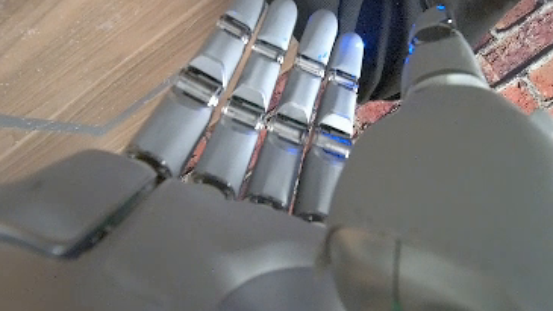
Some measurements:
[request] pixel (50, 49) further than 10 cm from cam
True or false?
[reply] True
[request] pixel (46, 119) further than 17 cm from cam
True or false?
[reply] True
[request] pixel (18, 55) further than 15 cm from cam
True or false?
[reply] True
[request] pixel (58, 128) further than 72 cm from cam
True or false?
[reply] False
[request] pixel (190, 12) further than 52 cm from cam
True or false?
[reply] False
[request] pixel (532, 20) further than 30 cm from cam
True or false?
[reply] True
